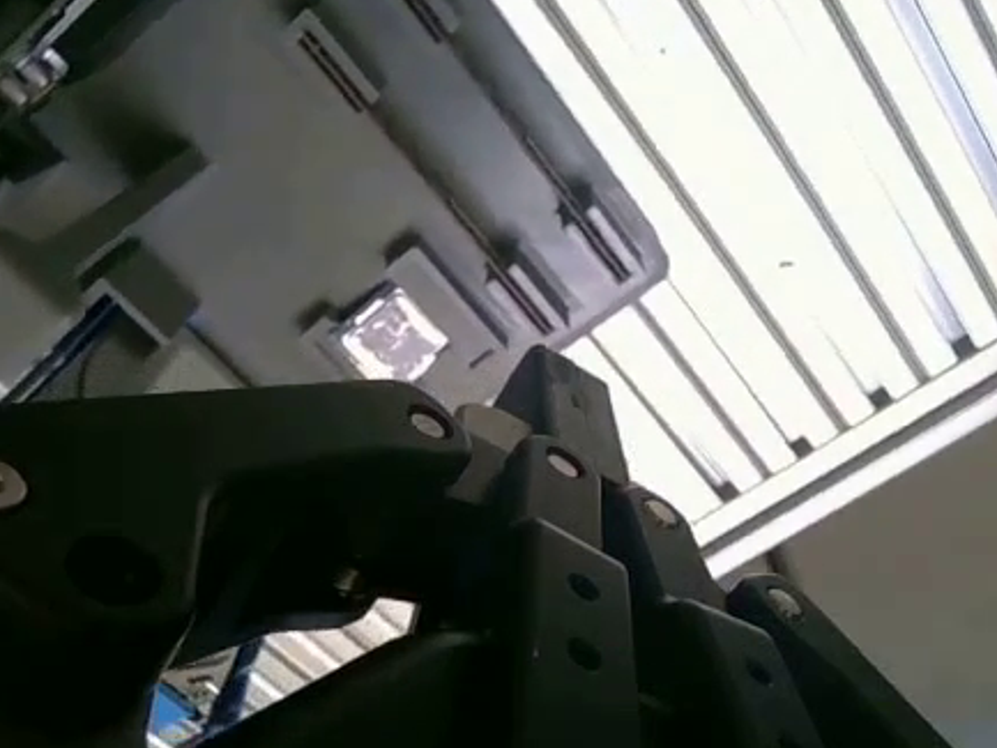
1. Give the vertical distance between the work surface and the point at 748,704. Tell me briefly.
Relative to the work surface, the height of the point at 748,704 is 28.9 cm.
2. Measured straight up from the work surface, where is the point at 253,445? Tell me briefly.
Measured up from the work surface, the point at 253,445 is at 26.8 cm.
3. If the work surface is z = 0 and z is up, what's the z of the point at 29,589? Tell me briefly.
Measured up from the work surface, the point at 29,589 is at 29.6 cm.
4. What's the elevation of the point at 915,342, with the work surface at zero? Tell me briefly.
Relative to the work surface, the height of the point at 915,342 is 0.0 cm.
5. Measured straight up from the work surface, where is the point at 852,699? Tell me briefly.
Measured up from the work surface, the point at 852,699 is at 27.7 cm.
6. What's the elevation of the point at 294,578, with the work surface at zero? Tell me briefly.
Measured up from the work surface, the point at 294,578 is at 26.8 cm.
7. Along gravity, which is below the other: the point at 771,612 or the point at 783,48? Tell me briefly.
The one that's lower is the point at 783,48.
